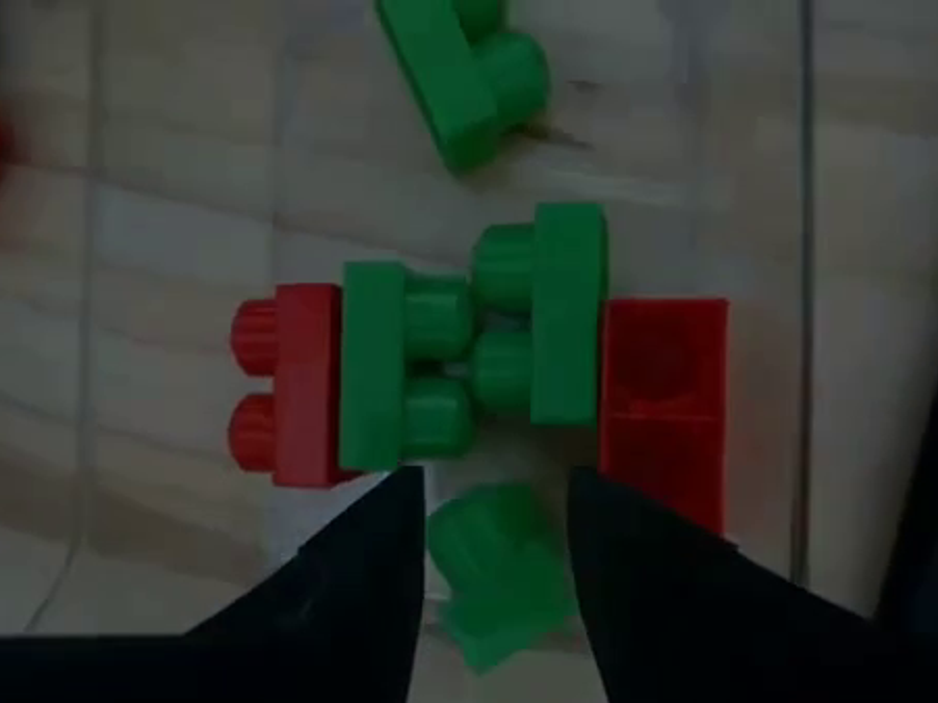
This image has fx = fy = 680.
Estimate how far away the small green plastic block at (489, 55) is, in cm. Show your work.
Physical span ≈ 3.8 cm
Edge pixels: (413, 90), (531, 37)
Span in pixels = √((531 − 413)² + (90 − 37)²) = 129 px
Depth = focal length × physical span / span in pixels = 680 × 3.8 / 129 = 20.0 cm
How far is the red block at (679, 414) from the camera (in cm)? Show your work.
Physical span ≈ 3.2 cm
Edge pixels: (600, 413), (724, 416)
Span in pixels = √((724 − 600)² + (416 − 413)²) = 124 px
Depth = focal length × physical span / span in pixels = 680 × 3.2 / 124 = 17.5 cm
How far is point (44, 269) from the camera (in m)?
0.27
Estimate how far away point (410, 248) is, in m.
0.24
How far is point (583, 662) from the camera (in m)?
0.22
